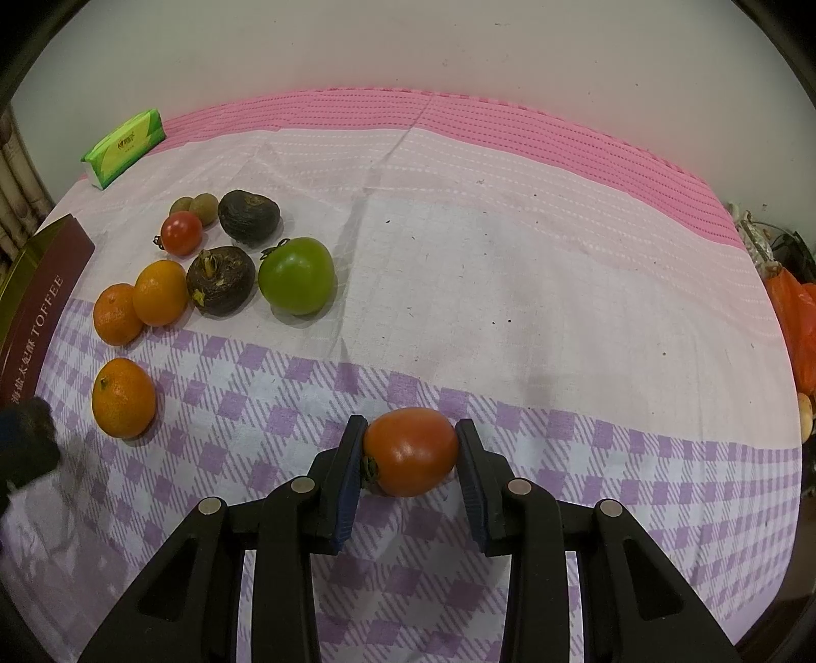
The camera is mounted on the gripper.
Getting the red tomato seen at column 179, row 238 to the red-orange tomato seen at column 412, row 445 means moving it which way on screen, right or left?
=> Right
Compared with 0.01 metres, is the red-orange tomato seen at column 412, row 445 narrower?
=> No
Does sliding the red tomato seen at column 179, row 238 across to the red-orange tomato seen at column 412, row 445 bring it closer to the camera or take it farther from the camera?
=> Closer
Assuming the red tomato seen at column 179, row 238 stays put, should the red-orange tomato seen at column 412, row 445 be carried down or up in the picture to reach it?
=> Up
